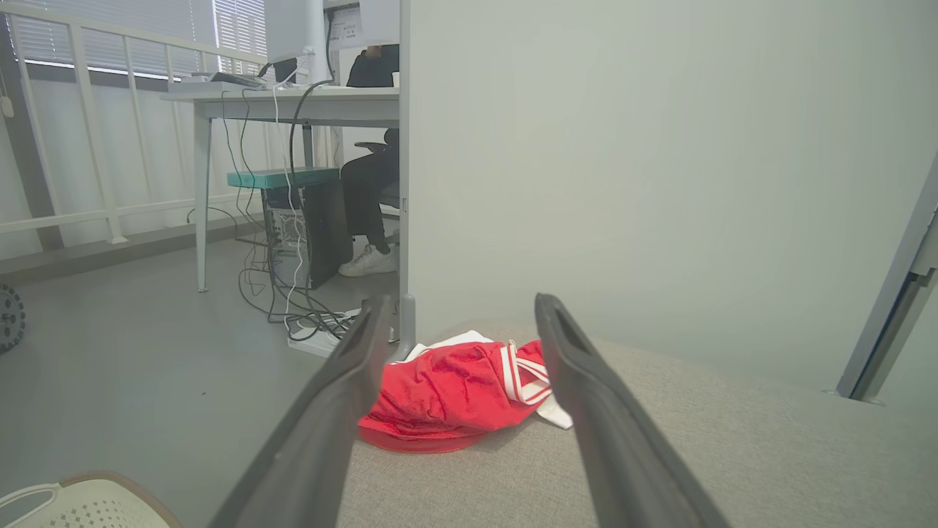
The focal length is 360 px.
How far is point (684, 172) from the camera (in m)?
0.684
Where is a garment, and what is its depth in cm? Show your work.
Location: (455, 391)
Opposite edges: (441, 346), (464, 447)
Size in pixels = sqrt((464 - 441)^2 + (447 - 346)^2) = 104 px
Physical size ≈ 10.3 cm
Depth = focal length * physical size / size in pixels = 360 * 10.3 / 104 = 35.7 cm
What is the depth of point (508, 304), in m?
0.916
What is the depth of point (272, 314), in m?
1.439
